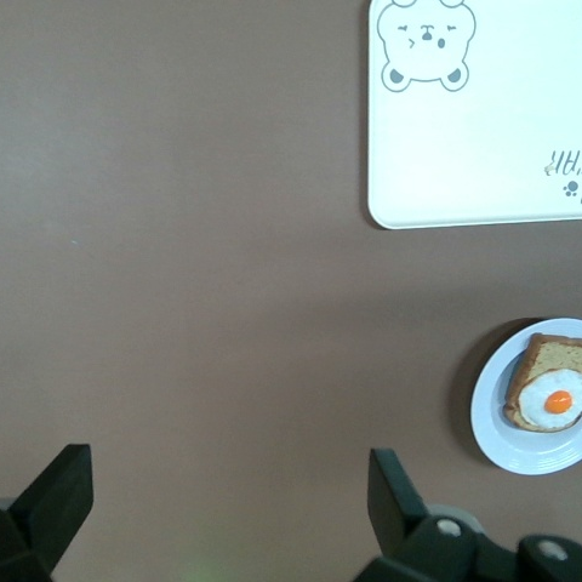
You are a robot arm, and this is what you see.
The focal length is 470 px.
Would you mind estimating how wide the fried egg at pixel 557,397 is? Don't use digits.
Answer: eighty-eight millimetres
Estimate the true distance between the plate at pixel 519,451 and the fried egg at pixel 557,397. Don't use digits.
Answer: ninety-three millimetres
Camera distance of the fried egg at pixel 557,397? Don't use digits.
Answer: five hundred ninety-six millimetres
